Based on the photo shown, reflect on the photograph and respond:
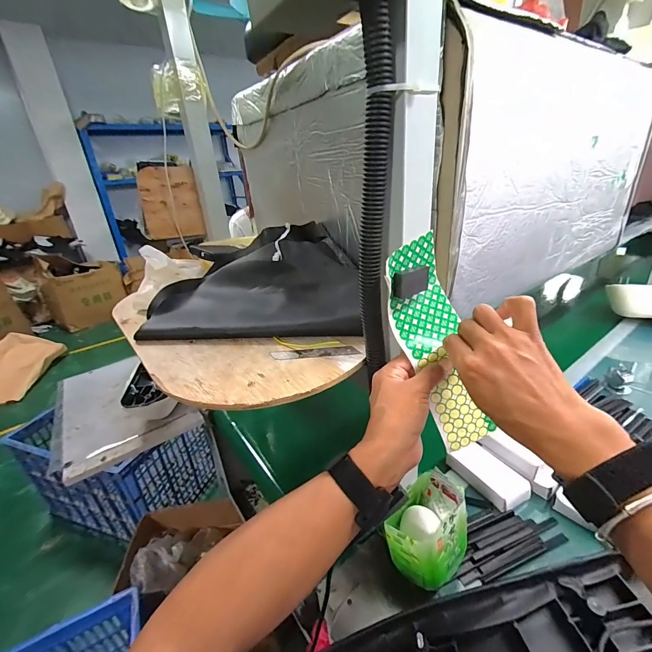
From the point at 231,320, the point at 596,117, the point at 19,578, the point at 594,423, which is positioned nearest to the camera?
the point at 594,423

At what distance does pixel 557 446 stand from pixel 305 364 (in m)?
0.23

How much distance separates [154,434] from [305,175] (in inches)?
26.71

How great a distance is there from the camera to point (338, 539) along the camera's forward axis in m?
0.27

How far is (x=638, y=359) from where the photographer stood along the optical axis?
918 mm

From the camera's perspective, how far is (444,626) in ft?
1.19

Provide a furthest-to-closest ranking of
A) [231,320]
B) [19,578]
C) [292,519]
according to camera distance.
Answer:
[19,578] > [231,320] > [292,519]

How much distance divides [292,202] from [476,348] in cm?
47.8

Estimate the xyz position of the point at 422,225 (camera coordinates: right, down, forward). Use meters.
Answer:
(0.092, -0.096, 0.317)

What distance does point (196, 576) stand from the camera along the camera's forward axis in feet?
0.83

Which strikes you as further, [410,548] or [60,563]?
[60,563]

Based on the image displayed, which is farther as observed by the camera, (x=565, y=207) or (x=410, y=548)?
(x=565, y=207)

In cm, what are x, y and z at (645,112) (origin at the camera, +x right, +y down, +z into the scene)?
(59.2, -39.5, 61.6)

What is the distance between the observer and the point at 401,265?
12.46 inches

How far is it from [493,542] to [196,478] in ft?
4.45

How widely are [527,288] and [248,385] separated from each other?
1.506ft

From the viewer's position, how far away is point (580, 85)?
479 mm

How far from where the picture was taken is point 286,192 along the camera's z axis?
0.63 m

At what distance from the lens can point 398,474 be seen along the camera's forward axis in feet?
0.94

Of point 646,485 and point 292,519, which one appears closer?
point 646,485

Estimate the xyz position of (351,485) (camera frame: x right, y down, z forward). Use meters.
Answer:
(0.021, 0.133, 0.277)

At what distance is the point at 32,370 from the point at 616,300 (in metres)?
3.17

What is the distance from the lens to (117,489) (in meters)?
1.15
